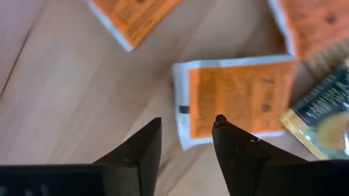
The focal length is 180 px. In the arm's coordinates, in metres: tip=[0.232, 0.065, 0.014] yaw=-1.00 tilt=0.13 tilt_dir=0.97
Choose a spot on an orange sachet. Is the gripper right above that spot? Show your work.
Orange sachet: pixel (240, 98)
Where the gripper would land: (189, 115)
Gap right in the picture ~ 0.034 m
Gap up in the picture ~ 0.014 m
Picture right, in the arm's axes = (cos(yaw), sin(yaw)) = (cos(-1.00), sin(-1.00)) = (0.540, -0.841)
Picture up, in the arm's axes = (-sin(yaw), cos(yaw)) = (0.841, 0.540)
Move = gap right * picture right + gap up * picture up = 0.034 * (0.540, -0.841) + 0.014 * (0.841, 0.540) = (0.030, -0.021) m
Goal = tip + move = (0.232, 0.065) + (0.030, -0.021) = (0.262, 0.044) m
Length of the move = sqrt(0.030**2 + (-0.021)**2) = 0.037 m
Lined up (within 0.02 m)? 0.037 >= 0.02, so no
